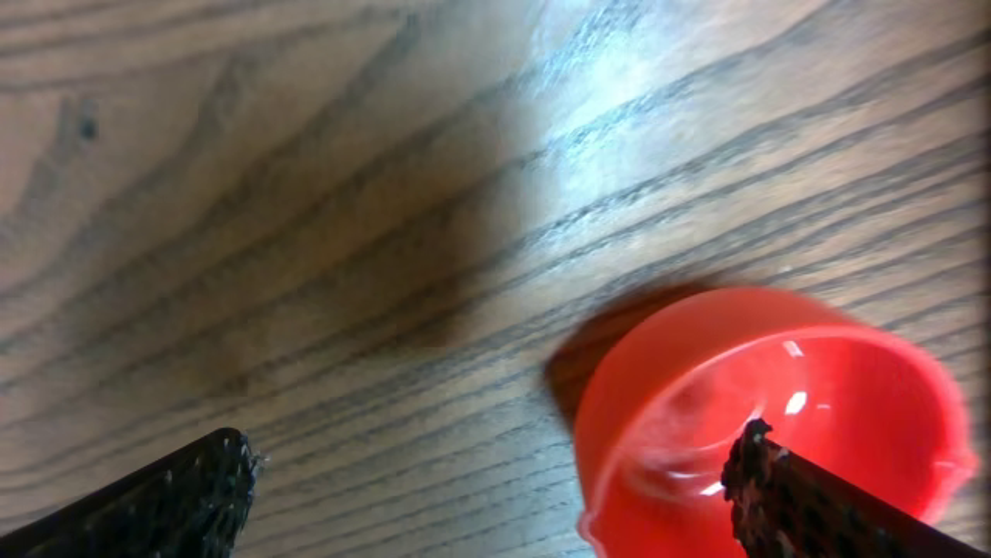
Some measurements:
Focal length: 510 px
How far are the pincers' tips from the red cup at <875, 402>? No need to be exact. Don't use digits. seven centimetres
